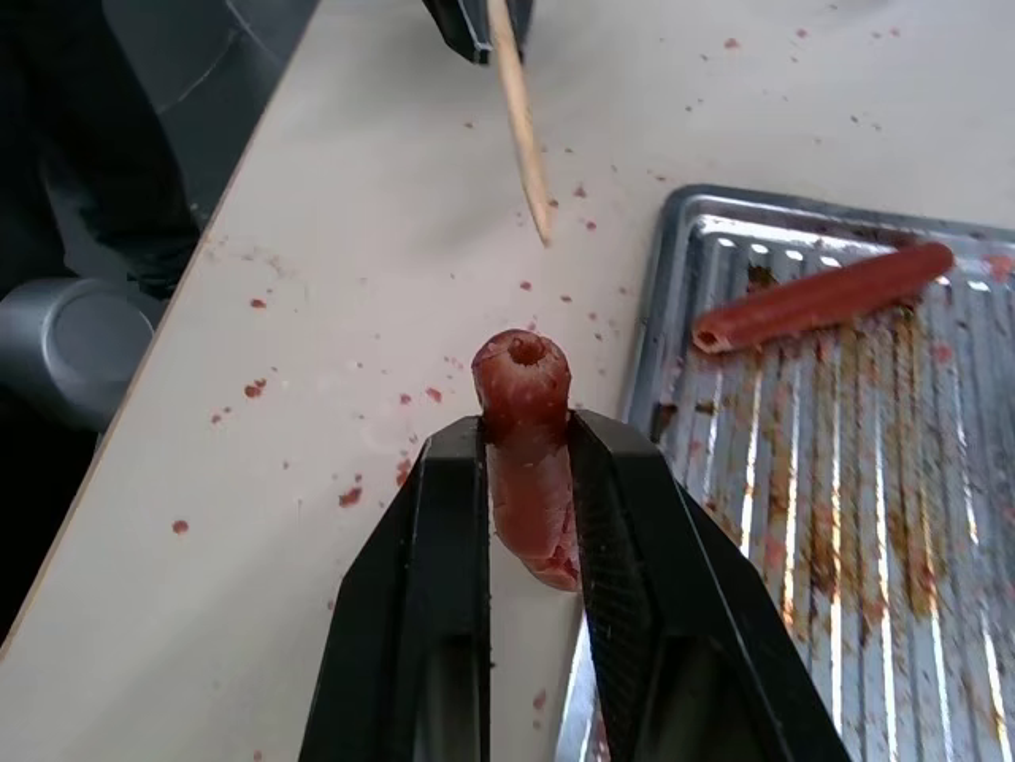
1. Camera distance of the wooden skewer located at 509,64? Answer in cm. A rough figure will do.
14 cm
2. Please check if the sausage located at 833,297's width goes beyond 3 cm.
no
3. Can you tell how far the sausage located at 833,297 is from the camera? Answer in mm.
205 mm
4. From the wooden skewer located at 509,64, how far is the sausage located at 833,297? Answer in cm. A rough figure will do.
13 cm
